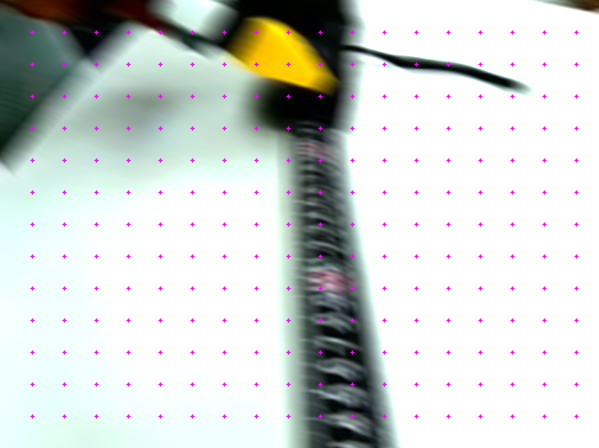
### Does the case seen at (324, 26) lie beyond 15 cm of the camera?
yes

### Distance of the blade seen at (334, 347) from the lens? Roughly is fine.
15 cm

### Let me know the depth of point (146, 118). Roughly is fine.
32 cm

